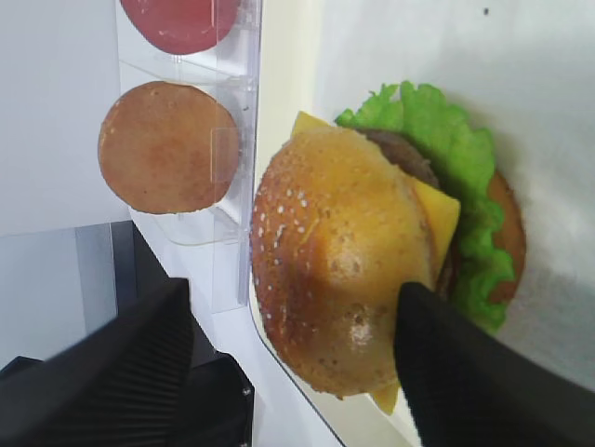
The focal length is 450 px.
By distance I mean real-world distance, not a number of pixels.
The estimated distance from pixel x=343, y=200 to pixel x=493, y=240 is 5cm.
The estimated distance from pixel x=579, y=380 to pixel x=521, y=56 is 11cm.
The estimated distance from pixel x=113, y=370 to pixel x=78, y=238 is 127cm.
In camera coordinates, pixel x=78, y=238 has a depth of 121cm.
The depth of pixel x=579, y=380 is 15cm.
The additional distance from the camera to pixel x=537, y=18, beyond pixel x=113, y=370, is 7cm.
